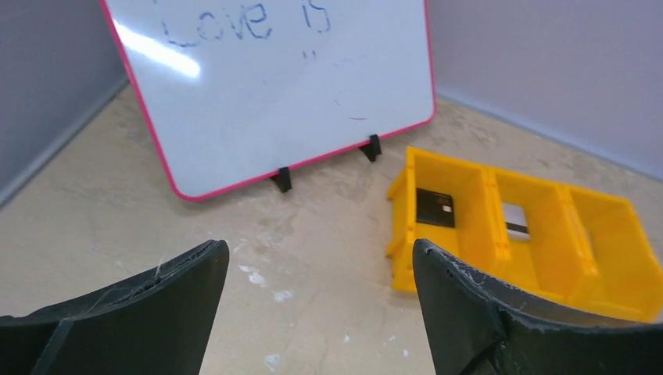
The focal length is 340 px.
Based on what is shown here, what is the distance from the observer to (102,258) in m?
0.364

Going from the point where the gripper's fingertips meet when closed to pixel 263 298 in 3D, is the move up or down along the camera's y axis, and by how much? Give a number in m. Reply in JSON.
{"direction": "down", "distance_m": 0.097}

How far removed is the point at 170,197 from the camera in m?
0.418

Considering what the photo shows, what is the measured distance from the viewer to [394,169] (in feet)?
1.726

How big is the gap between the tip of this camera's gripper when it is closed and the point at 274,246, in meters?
0.280

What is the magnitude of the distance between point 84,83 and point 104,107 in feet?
0.119

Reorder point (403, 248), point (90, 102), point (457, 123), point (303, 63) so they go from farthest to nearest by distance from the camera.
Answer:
point (457, 123) > point (90, 102) > point (303, 63) > point (403, 248)

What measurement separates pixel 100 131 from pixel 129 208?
0.425 feet

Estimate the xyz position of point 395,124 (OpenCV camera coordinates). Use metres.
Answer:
(0.091, -0.103, 0.521)

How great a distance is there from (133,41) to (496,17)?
524mm

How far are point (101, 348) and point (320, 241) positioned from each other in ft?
1.206

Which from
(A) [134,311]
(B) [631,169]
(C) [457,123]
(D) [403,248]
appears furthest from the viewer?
(B) [631,169]

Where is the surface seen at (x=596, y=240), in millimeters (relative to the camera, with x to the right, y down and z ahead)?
(407, 77, 519)

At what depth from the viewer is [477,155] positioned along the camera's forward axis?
1.928ft

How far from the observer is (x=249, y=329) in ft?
1.182

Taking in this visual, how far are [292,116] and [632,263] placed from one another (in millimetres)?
511

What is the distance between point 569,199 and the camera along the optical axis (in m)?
0.465

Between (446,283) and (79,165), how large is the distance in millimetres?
475

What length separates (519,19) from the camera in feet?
1.748

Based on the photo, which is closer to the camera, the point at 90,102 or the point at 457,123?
the point at 90,102

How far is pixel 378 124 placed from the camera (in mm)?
506

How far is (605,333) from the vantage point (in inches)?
1.74

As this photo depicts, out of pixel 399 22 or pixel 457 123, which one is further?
pixel 457 123

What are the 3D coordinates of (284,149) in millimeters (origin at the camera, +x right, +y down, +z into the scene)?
(-68, -54, 442)

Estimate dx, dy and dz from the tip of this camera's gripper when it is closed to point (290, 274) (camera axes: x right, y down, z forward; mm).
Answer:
(-47, 75, 253)

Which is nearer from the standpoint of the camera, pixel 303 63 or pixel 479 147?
pixel 303 63

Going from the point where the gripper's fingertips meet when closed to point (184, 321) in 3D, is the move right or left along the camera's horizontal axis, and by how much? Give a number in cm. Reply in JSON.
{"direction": "left", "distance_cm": 4.0}
